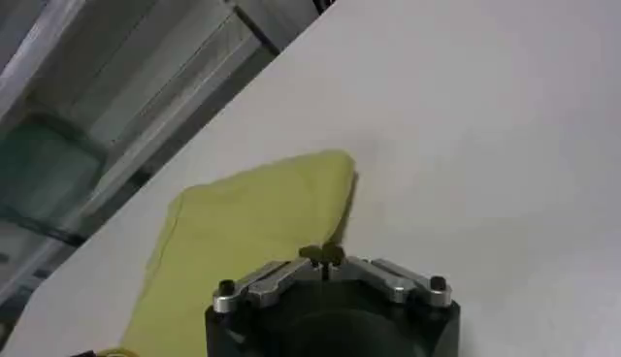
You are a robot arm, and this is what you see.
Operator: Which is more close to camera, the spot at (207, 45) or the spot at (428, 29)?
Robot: the spot at (428, 29)
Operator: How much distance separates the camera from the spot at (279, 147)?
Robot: 35.4 centimeters
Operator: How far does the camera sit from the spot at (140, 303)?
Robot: 37.1 centimeters
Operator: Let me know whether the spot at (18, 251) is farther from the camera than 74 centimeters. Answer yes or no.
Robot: yes
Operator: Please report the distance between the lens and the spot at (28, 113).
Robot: 122.1 centimeters
